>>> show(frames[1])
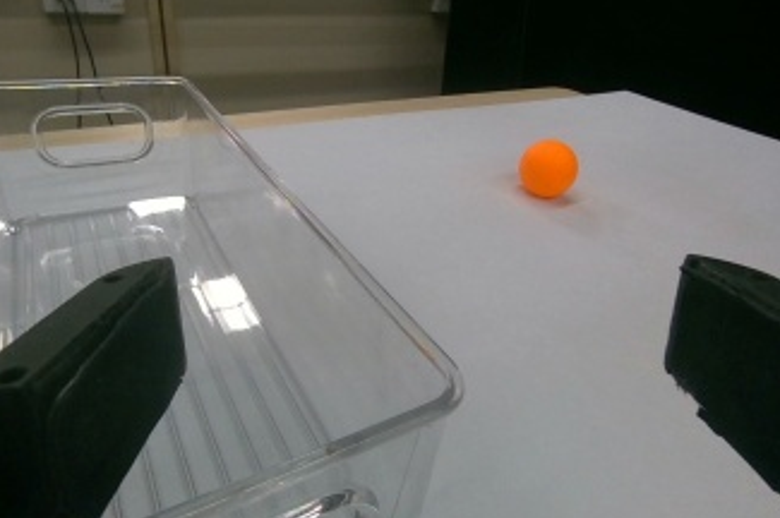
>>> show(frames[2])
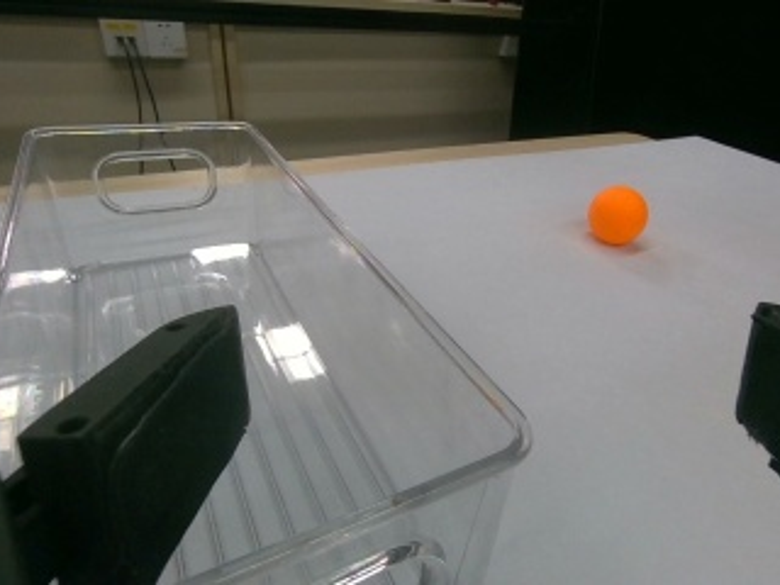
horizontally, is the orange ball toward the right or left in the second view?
right
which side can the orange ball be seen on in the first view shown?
right
